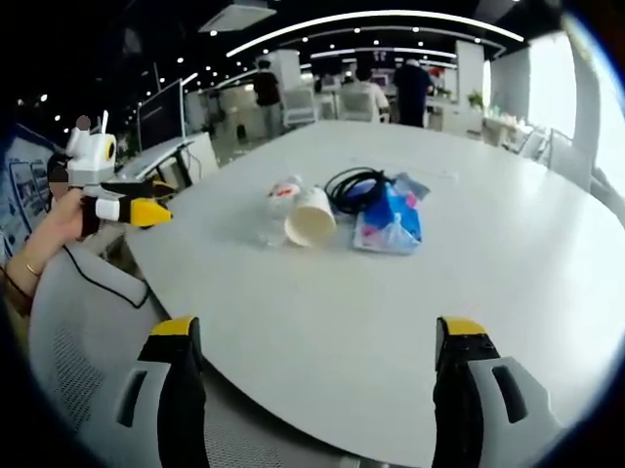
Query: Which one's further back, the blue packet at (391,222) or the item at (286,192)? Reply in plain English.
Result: Between the blue packet at (391,222) and the item at (286,192), the one lying at greater depth is the item at (286,192).
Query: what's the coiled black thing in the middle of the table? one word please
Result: cable
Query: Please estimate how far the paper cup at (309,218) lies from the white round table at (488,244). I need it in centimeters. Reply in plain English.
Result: The 3D distance between the paper cup at (309,218) and the white round table at (488,244) comes to 30.1cm.
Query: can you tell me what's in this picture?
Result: a fisheye view from a gripper over a big white table with a tipped-over cup, a coiled black cable and a blue packet on it, with people and chairs in an office behind.
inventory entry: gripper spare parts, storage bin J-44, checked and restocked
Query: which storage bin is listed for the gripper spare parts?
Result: bin J-44
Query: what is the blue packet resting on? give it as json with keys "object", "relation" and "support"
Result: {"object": "blue packet", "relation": "on", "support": "white table"}
